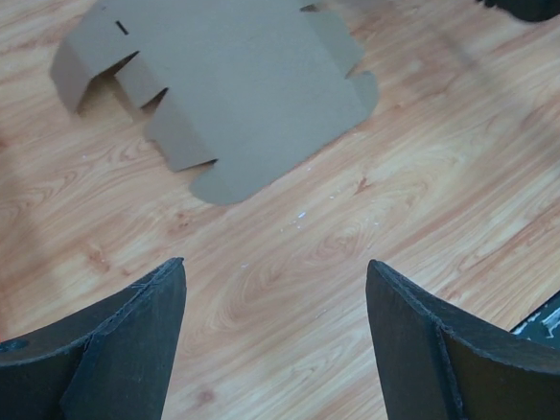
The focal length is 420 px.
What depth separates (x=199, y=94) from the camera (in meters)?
0.437

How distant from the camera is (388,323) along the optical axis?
11.9 cm

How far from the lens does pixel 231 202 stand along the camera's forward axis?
0.436m

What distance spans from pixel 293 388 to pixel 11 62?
48.2 centimetres

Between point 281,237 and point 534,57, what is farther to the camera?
point 534,57

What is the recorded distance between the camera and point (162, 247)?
1.367 ft

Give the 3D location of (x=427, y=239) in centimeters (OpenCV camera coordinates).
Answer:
(15.3, 3.1, 43.1)

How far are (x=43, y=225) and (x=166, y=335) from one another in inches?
14.28

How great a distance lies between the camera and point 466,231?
1.430ft

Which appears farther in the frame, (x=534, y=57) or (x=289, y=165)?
(x=534, y=57)

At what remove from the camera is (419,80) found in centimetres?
49.9

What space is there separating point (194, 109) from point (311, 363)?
0.281 m

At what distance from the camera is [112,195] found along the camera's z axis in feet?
1.422

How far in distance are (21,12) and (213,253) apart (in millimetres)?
392

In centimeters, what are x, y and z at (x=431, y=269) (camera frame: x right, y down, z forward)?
(15.3, 6.1, 42.0)

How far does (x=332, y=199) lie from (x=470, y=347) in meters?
0.369

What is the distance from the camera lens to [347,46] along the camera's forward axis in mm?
495

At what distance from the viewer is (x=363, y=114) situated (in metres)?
0.477

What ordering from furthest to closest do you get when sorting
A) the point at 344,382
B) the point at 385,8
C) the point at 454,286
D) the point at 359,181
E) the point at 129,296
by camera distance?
the point at 385,8
the point at 359,181
the point at 454,286
the point at 344,382
the point at 129,296

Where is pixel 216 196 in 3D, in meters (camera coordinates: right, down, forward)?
(-0.067, -0.014, 0.437)

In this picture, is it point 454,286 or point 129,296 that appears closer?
point 129,296

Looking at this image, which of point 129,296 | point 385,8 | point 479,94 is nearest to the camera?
point 129,296

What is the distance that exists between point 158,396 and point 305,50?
1.397 feet
